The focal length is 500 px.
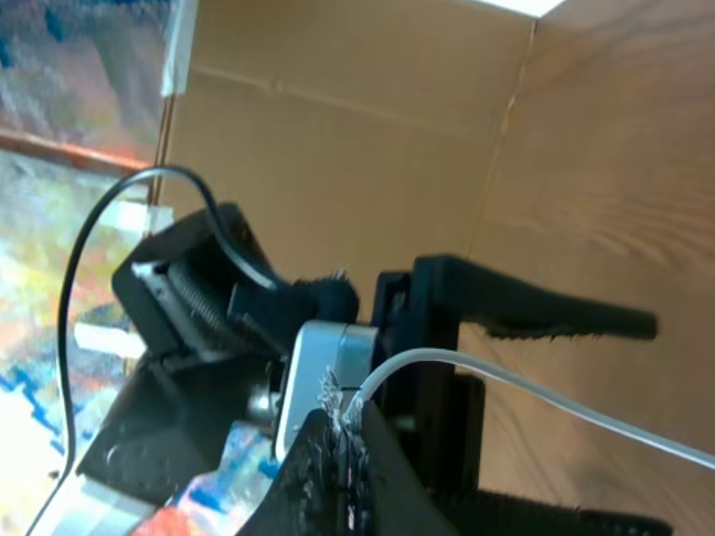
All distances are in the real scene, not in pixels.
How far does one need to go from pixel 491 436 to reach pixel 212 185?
2.049 ft

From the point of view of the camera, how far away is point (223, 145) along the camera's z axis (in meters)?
0.881

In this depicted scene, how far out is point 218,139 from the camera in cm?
87.7

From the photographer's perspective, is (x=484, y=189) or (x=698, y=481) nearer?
(x=698, y=481)

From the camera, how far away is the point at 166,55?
84.2 cm

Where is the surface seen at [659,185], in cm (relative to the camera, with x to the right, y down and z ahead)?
(27.6, -7.6, 46.5)

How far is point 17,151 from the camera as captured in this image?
0.854 m

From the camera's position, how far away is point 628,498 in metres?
0.413

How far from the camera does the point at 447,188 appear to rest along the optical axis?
92.2cm

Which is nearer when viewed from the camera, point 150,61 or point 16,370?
point 150,61

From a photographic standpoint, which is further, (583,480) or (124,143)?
(124,143)

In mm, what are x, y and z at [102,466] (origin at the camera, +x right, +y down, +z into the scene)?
(-140, 109, 263)

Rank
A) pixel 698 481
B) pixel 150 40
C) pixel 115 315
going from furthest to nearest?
1. pixel 115 315
2. pixel 150 40
3. pixel 698 481

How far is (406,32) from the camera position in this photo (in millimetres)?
863

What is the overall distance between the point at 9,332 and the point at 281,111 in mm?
673

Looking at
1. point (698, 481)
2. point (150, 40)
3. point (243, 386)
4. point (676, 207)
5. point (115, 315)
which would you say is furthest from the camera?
point (115, 315)

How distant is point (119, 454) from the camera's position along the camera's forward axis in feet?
0.853

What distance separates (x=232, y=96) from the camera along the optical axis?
2.838 feet

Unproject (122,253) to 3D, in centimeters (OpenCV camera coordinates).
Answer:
(-44.2, -2.7, 90.7)

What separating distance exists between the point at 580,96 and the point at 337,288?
0.628 m

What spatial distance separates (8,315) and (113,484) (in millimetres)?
837

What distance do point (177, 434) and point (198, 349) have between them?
48 millimetres

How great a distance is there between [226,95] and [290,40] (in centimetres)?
14.7
